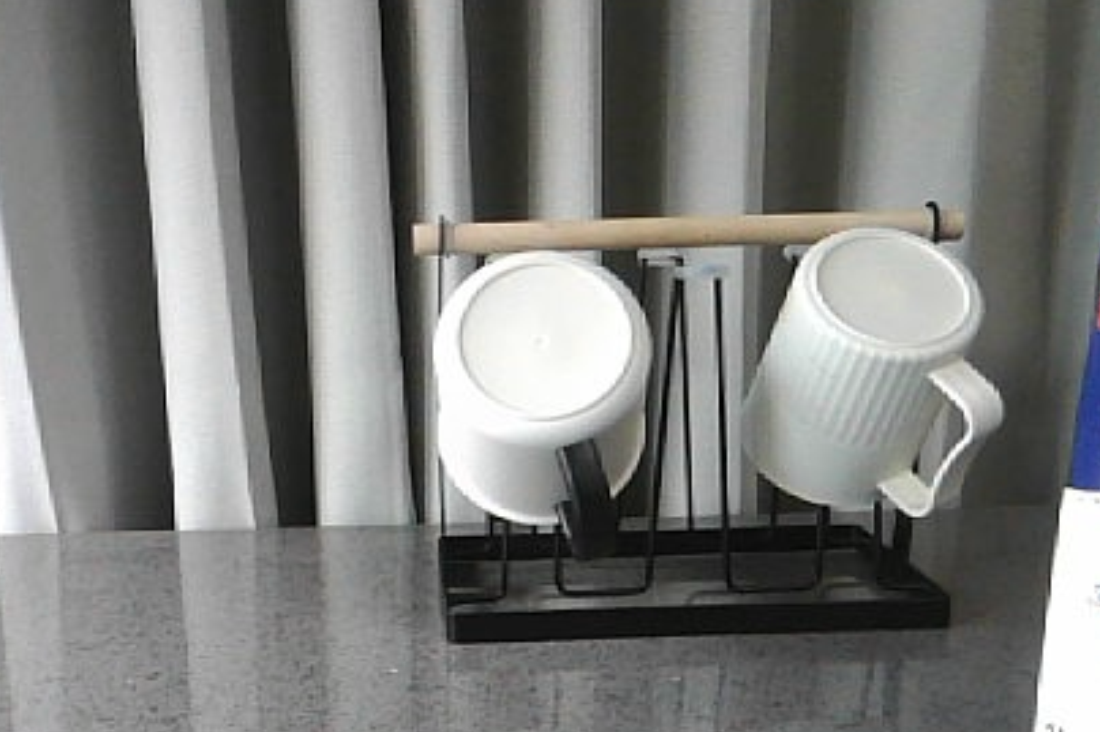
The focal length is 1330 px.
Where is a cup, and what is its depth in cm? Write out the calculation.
Location: (861, 366)
Opposite edges: (836, 508), (934, 245)
Size in the image = sqrt((934 - 836)**2 + (508 - 245)**2) = 281 px
Physical size ~ 11.9 cm
Distance = focal length * physical size / size in the image = 1330 * 11.9 / 281 = 56.3 cm
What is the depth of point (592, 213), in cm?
73.8
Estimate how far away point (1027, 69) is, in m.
0.764
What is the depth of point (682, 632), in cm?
59.6
